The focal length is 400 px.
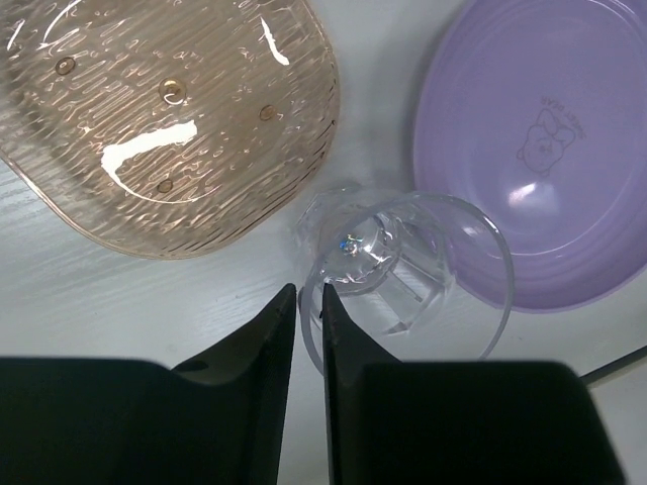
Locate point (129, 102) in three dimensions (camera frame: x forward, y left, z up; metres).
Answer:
(0.182, 0.089, 0.066)

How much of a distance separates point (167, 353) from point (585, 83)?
0.287 meters

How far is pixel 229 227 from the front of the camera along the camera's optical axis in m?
0.208

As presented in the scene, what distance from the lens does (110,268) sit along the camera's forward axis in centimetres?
20.1

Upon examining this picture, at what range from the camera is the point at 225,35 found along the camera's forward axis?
0.601ft

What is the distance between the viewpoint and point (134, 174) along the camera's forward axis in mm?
191

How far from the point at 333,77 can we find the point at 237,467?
0.184 m

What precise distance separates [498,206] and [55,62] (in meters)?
0.239

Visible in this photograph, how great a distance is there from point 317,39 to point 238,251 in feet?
0.374

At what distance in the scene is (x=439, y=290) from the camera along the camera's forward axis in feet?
0.707

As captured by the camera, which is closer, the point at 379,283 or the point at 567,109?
the point at 379,283

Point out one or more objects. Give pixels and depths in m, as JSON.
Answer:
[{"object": "cup", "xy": [405, 263], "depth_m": 0.211}, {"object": "lavender plate", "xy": [547, 141], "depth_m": 0.235}, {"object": "tan speckled dish", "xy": [172, 111], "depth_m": 0.187}]

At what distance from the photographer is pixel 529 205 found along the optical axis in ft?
0.799

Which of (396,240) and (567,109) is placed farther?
(567,109)

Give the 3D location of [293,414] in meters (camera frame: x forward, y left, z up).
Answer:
(0.249, 0.019, -0.106)

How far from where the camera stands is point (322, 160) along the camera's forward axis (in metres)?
0.209

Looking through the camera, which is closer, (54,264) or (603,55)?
(54,264)

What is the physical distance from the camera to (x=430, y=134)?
219mm
